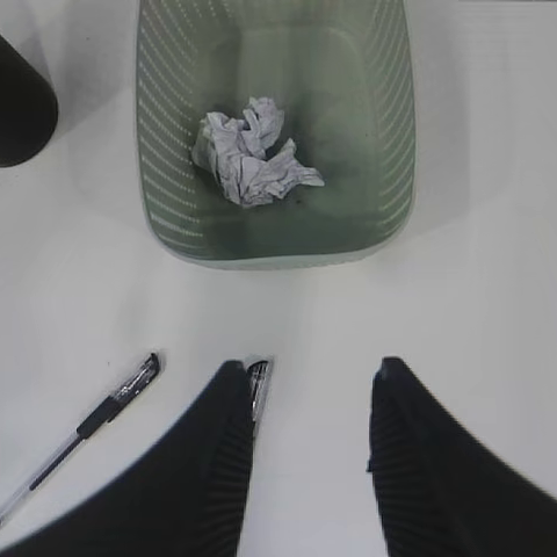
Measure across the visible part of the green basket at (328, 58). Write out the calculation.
True span ≈ 15.6 cm
Opposite edges: (137, 134), (414, 134)
Apparent span = 414 − 137 = 277 px
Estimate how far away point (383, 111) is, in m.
0.385
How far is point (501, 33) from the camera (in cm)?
41.6
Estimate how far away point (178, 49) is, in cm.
37.9
